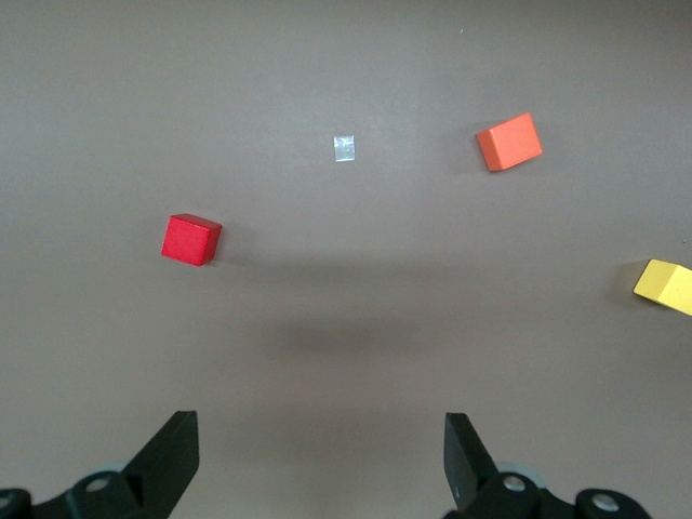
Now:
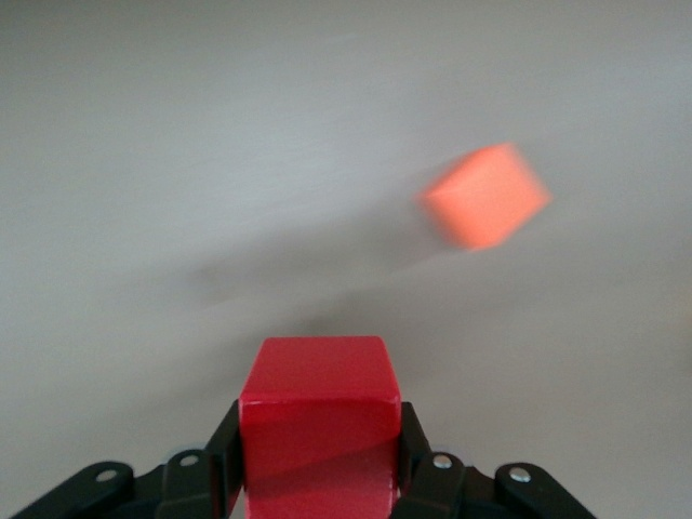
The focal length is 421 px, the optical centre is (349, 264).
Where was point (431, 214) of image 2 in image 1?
[483, 147]
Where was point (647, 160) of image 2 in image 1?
[622, 157]
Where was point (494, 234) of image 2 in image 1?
[516, 161]
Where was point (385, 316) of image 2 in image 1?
[437, 198]
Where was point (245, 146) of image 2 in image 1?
[392, 74]
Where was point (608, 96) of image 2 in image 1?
[611, 111]
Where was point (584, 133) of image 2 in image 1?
[589, 129]
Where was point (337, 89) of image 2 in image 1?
[454, 57]
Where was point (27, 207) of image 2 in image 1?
[264, 69]
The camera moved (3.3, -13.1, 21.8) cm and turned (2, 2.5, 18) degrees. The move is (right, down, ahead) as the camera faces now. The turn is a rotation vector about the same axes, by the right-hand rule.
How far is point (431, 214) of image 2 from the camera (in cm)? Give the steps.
In image 1: (483, 147)
Lens distortion: small
Corrected for the turn = (483, 147) rotated by (-2, -2.5, -18) degrees = (423, 132)
Shift in y = 132 - 214 = -82 px
Pixels from centre = 132 - 264 = -132 px
Depth = (focal length * move down - pixels from centre * move ahead) / shift = (421 * (-13.1) - (-132) * 21.8) / (-82) = (-5515.1 - (-2877.6)) / (-82) = -2637.5 / (-82) = 32.2 cm
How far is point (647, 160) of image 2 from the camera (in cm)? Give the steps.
In image 1: (622, 157)
Lens distortion: small
Corrected for the turn = (622, 157) rotated by (-2, -2.5, -18) degrees = (552, 101)
Shift in x = 552 - 647 = -95 px
Pixels from centre = 552 - 349 = 203 px
Depth = (focal length * move right - pixels from centre * move ahead) / shift = (421 * 3.3 - 203 * 21.8) / (-95) = (1389.3 - 4425.4) / (-95) = -3036.1 / (-95) = 32.0 cm
